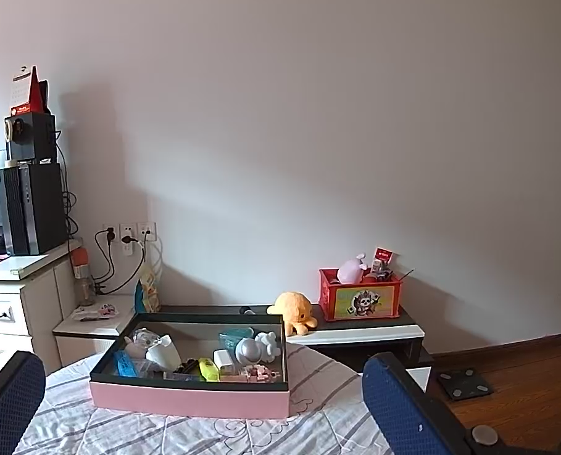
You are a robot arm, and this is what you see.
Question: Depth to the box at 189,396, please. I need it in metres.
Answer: 0.447 m from the camera.

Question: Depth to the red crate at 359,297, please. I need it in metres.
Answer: 1.487 m from the camera.

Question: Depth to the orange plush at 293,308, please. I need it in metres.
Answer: 1.391 m from the camera.

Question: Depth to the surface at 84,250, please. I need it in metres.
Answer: 1.471 m from the camera.

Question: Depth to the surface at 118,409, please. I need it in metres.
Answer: 0.449 m from the camera.

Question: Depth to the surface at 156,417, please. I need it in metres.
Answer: 0.445 m from the camera.

